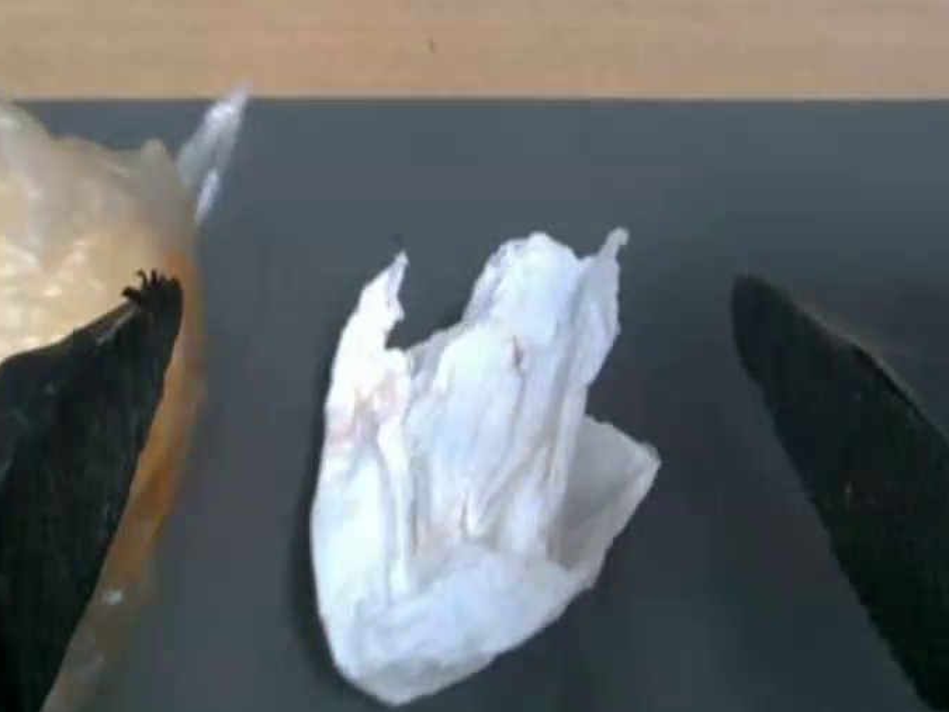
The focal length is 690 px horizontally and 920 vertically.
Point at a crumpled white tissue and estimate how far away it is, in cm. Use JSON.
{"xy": [467, 472], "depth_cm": 14.5}
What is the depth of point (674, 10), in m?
0.33
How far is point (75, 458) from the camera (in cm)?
9.1
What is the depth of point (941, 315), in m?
0.22
